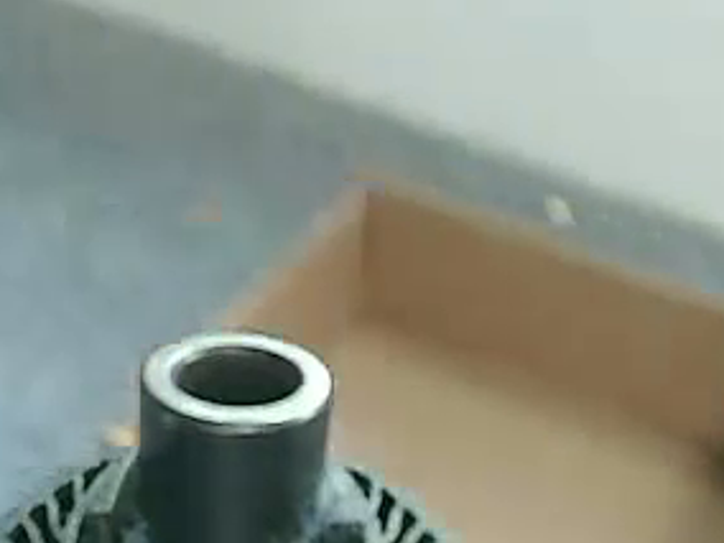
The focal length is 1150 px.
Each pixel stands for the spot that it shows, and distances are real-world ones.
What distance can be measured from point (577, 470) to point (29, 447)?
6.66 inches

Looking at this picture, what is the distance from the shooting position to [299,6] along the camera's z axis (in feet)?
1.81

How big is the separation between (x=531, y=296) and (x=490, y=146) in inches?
6.57

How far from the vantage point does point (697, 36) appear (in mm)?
463

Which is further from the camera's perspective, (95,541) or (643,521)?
(643,521)

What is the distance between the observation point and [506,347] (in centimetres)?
39.3

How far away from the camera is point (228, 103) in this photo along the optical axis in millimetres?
548

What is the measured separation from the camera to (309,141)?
20.64 inches

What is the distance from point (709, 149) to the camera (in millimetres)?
481

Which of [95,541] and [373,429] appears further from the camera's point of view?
[373,429]

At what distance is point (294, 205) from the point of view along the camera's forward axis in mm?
478

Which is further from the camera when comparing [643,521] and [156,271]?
[156,271]

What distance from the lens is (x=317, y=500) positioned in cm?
11.1

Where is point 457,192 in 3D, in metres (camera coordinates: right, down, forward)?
(0.041, -0.034, 0.499)

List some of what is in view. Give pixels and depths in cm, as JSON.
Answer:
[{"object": "black sleeve", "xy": [233, 416], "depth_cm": 10.2}]

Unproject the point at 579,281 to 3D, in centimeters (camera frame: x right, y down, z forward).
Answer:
(6.9, 0.3, 36.8)

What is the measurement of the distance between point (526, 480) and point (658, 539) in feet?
0.14
